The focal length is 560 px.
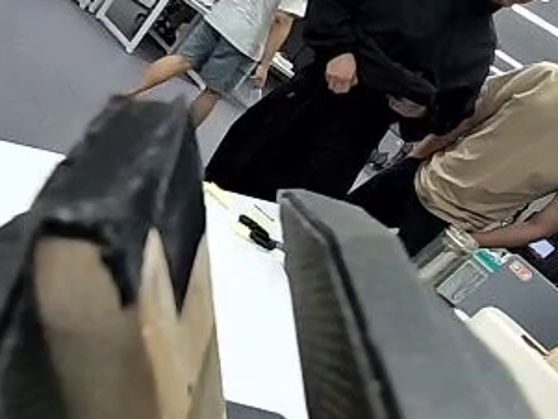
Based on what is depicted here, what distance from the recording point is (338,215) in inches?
3.21

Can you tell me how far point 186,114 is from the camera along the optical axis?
0.07 metres

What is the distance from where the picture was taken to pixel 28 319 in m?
0.06

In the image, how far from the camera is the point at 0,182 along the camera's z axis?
480 mm

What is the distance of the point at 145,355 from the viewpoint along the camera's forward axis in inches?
2.22

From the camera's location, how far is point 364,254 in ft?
0.23

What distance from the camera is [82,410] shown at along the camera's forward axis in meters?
0.06

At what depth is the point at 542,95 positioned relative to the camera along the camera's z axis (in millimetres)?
1687
